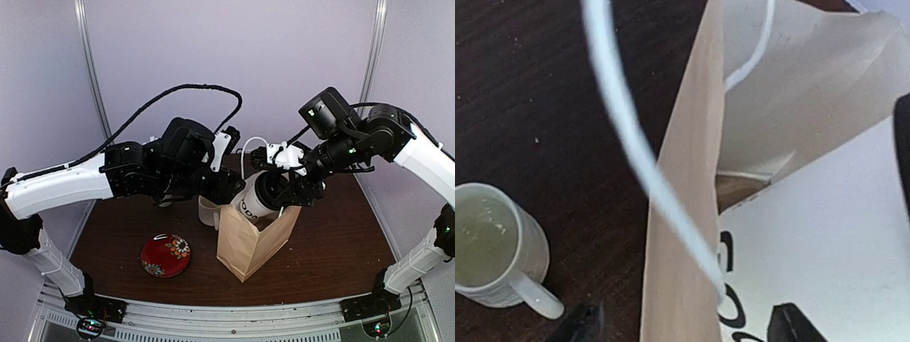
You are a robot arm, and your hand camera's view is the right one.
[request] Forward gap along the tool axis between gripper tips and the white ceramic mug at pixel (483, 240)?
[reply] 19.6 cm
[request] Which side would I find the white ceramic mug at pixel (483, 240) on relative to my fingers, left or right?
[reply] left
